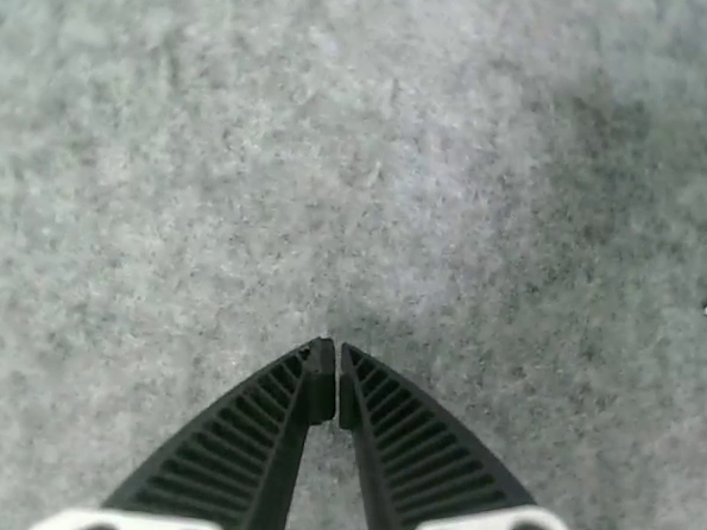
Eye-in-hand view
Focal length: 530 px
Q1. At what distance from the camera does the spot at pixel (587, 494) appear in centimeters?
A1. 13.9 cm

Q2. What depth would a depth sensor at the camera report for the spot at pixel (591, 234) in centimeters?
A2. 14.5 cm

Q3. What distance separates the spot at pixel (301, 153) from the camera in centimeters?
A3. 14.3 cm

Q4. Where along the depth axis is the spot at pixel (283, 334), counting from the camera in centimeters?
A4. 13.8 cm

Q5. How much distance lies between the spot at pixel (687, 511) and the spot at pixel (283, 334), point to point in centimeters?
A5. 11.8 cm

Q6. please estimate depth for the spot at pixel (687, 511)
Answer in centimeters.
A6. 14.0 cm

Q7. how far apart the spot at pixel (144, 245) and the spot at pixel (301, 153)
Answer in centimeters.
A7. 4.6 cm

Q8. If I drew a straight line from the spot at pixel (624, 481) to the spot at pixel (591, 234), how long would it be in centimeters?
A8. 6.6 cm

